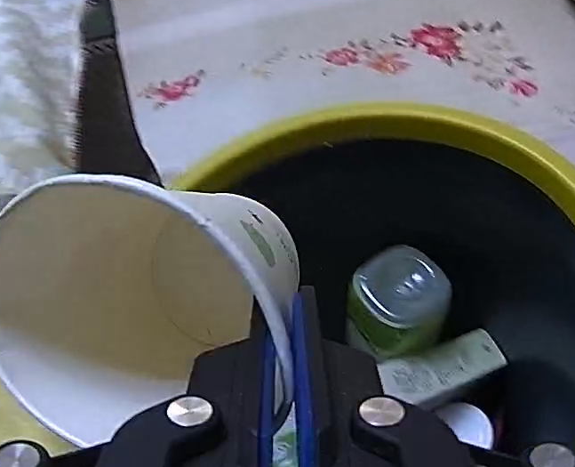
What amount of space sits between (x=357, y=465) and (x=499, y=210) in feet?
0.70

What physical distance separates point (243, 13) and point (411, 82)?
1.872 ft

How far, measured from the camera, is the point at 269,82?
1.13 m

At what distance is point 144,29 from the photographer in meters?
1.43

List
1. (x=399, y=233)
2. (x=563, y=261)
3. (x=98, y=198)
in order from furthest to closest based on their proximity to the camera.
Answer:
(x=399, y=233)
(x=563, y=261)
(x=98, y=198)

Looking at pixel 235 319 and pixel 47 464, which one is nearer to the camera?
pixel 47 464

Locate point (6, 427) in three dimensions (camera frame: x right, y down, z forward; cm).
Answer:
(-9.1, 6.6, 15.5)

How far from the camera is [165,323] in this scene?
15.2cm

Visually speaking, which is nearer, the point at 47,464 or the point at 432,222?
the point at 47,464

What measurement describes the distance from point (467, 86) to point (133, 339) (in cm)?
97.7

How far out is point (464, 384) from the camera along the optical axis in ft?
0.98

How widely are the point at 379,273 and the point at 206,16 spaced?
1.28 m

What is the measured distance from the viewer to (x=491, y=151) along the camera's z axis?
0.822 feet

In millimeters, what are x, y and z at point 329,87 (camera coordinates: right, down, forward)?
(85, -292, 1071)

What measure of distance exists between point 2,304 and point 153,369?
0.04 meters

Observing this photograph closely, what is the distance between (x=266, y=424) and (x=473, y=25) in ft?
4.00

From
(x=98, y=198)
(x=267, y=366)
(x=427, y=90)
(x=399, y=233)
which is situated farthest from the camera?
(x=427, y=90)

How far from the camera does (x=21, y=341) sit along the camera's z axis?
0.13 m

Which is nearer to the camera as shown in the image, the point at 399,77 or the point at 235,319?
the point at 235,319

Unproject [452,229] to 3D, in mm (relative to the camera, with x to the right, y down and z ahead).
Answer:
(90, -1, 291)

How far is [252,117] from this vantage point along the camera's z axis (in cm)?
106.1

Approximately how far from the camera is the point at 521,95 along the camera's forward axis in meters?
0.94

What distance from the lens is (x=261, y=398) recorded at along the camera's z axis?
0.09m
